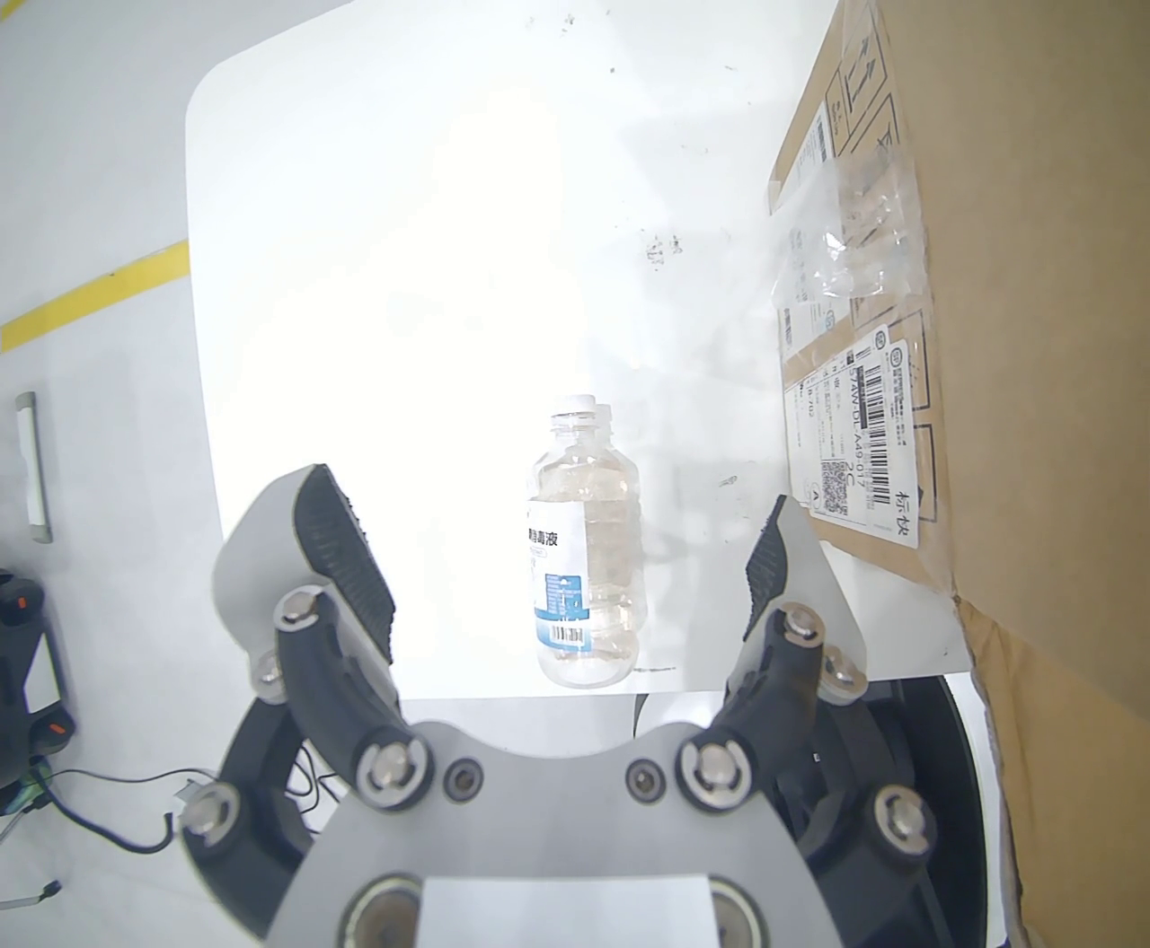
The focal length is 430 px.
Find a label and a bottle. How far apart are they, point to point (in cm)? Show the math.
Label: pixel (848, 416), depth ≈ 19.3 cm
Bottle: pixel (585, 538), depth ≈ 25.3 cm
Difference in the image plane ≈ 13.4 cm
Depth difference = 25.3 - 19.3 = 6.0 cm
Total distance = sqrt(difference in the image plane^2 + depth difference^2) = sqrt(13.4^2 + 6.0^2) = 14.7 cm
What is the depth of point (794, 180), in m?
0.235
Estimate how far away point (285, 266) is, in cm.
34.8
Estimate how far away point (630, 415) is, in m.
0.306
